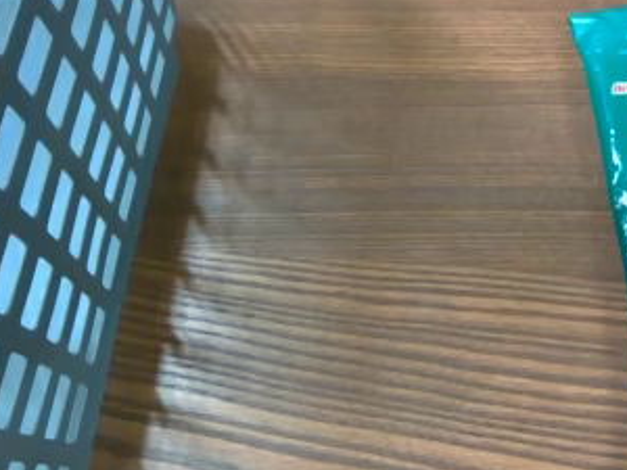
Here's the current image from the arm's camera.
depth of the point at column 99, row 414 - 341 mm
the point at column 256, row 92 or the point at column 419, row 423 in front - The point at column 419, row 423
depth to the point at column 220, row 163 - 407 mm
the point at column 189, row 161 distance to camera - 411 mm
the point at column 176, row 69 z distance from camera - 406 mm
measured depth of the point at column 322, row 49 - 427 mm
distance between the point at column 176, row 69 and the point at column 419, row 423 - 244 mm
